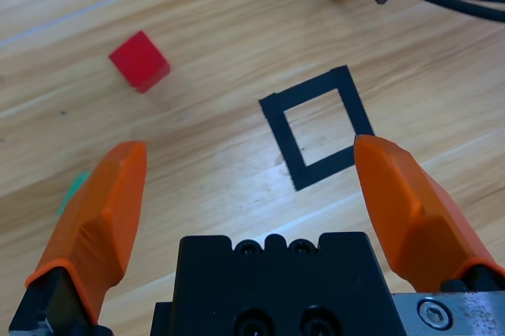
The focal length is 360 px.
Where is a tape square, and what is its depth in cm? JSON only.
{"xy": [318, 126], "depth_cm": 38.2}
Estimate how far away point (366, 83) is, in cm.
38.5
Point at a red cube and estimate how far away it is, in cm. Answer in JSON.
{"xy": [138, 61], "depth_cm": 33.0}
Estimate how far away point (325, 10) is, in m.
0.38
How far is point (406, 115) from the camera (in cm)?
38.8
